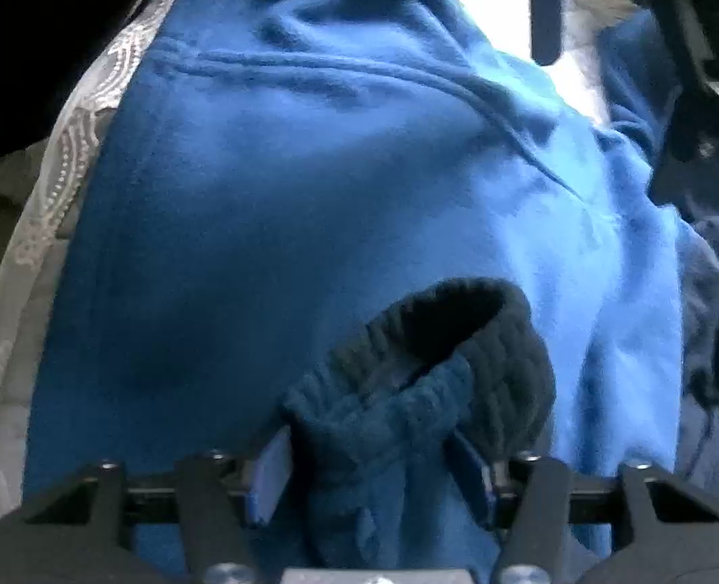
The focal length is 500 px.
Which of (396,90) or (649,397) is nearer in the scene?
(396,90)

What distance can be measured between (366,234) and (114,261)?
0.096 meters

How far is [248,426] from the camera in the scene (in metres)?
0.166

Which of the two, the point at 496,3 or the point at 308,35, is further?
the point at 496,3

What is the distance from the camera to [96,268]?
6.25 inches

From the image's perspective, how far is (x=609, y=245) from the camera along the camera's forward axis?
333 millimetres

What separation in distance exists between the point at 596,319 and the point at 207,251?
0.830 feet

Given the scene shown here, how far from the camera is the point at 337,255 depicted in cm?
19.0

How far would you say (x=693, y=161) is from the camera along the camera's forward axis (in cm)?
13.6

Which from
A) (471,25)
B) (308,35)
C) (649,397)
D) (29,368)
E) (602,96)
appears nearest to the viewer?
(29,368)

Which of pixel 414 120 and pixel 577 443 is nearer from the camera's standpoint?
pixel 414 120

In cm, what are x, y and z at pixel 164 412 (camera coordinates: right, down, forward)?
(-6.6, 4.0, 15.8)

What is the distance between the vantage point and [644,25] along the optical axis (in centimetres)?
40.1

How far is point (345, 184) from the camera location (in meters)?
0.192

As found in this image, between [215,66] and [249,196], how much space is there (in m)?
0.060

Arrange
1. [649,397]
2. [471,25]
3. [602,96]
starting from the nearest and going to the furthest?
1. [471,25]
2. [649,397]
3. [602,96]

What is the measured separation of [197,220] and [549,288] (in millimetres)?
193

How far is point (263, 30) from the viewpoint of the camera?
0.633ft

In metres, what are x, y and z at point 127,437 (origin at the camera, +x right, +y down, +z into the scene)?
(-0.079, 0.048, 0.152)

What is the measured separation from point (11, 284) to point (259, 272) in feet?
0.330

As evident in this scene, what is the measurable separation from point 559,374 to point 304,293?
172 mm

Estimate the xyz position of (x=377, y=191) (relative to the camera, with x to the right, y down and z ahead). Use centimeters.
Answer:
(0.7, -4.0, 19.9)

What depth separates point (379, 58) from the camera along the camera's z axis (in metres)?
0.207
